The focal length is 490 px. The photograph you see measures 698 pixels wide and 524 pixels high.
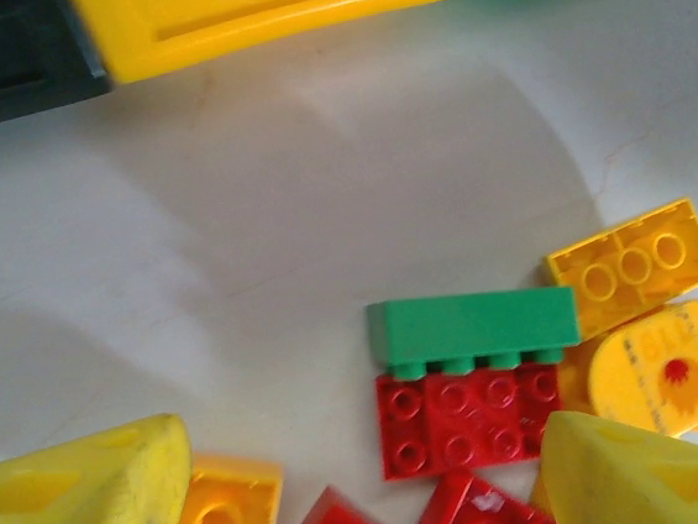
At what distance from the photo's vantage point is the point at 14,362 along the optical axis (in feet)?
0.513

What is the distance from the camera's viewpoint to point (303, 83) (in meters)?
0.185

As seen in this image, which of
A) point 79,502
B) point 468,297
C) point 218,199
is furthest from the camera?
point 218,199

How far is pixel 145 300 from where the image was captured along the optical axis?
6.50 inches

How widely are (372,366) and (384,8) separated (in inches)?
4.87

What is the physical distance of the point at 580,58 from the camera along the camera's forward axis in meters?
0.205

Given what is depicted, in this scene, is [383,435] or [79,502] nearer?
[79,502]

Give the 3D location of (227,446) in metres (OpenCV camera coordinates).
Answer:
(-0.040, 0.062, 0.163)

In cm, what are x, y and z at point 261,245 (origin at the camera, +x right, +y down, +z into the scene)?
(-3.1, -0.6, 17.4)

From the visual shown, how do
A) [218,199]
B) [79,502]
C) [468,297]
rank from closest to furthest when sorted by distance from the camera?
1. [79,502]
2. [468,297]
3. [218,199]

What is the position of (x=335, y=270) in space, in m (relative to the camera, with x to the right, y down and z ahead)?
(-0.005, 0.003, 0.177)

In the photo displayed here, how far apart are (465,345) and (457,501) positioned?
0.050 metres

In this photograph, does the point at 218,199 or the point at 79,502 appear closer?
the point at 79,502

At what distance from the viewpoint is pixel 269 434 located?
0.165 meters

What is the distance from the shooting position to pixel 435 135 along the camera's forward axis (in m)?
0.190

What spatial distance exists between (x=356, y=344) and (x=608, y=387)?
3.29 inches

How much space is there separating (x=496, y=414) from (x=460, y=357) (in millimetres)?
25

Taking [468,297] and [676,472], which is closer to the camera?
[676,472]

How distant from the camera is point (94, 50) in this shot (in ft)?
0.445

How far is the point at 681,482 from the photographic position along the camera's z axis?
0.070 metres

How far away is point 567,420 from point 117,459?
0.074 metres

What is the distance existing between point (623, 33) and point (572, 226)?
0.309 feet

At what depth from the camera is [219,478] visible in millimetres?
142
